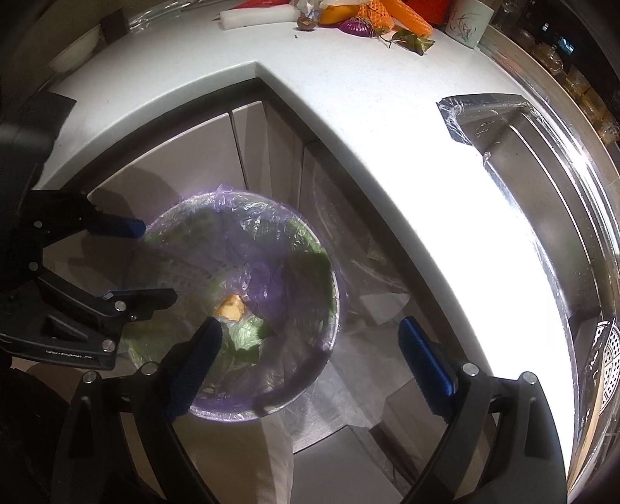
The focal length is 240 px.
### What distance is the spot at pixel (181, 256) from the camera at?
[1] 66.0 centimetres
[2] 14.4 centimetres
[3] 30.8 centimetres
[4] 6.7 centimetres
[3]

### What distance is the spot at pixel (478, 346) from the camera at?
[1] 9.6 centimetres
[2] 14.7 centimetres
[1]

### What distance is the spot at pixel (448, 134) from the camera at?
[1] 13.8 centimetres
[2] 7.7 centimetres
[1]

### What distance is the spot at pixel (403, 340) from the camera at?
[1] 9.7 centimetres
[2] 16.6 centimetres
[1]

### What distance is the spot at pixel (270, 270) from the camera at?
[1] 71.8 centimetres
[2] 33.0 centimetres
[2]

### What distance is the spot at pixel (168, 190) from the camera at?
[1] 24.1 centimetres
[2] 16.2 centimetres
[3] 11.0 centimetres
[1]

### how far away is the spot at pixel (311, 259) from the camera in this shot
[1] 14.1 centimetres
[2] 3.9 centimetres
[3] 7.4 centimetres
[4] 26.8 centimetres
[4]

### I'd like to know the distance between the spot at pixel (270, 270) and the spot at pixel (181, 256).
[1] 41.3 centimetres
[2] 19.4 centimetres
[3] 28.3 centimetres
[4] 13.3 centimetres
[4]

